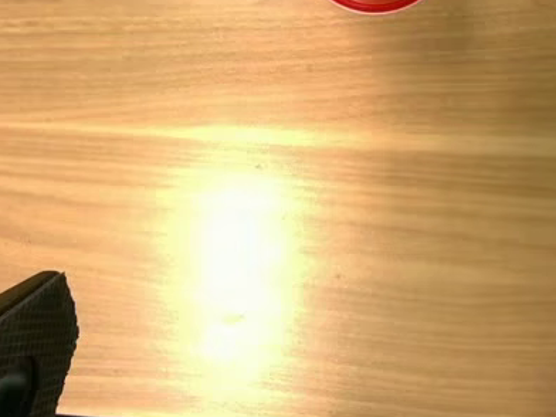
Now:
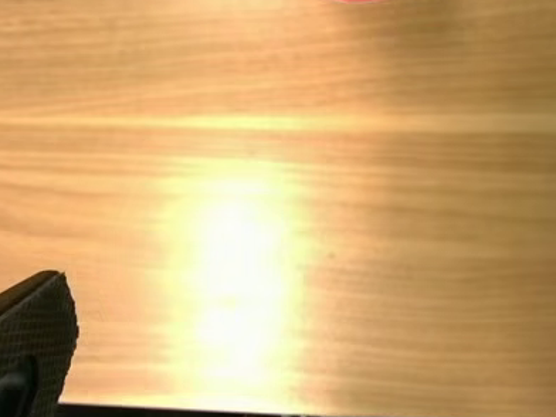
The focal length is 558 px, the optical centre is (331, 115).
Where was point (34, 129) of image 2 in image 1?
[36, 135]
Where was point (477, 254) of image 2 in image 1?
[488, 280]
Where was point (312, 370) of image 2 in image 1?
[314, 392]
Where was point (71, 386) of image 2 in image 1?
[70, 398]
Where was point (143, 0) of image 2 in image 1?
[151, 5]
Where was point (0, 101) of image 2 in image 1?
[1, 105]
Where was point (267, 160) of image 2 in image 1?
[275, 176]
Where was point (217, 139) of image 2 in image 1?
[224, 152]
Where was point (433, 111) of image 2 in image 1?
[448, 131]
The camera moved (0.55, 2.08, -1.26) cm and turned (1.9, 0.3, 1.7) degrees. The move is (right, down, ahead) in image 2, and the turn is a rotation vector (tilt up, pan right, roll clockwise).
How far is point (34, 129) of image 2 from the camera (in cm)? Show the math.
Same point in image 1: (36, 135)
Lens distortion: small
Without the rotation = (36, 135) rotated by (-1.9, -0.3, -1.7) degrees = (33, 162)
Disparity in y = 162 - 129 = 33 px
Pixels from centre = 162 - 115 = 47 px
Depth = (focal length · move down - pixels from centre · move ahead) / disparity = (558 · 2.08 - 47 · (-1.26)) / 33 = (1160.64 - (-59.22)) / 33 = 1219.86 / 33 = 37.0 cm
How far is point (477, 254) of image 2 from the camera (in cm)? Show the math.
Same point in image 1: (488, 280)
Lens distortion: small
Without the rotation = (488, 280) rotated by (-1.9, -0.3, -1.7) degrees = (492, 295)
Disparity in y = 295 - 254 = 41 px
Pixels from centre = 295 - 115 = 180 px
Depth = (focal length · move down - pixels from centre · move ahead) / disparity = (558 · 2.08 - 180 · (-1.26)) / 41 = (1160.64 - (-226.8)) / 41 = 1387.44 / 41 = 33.8 cm
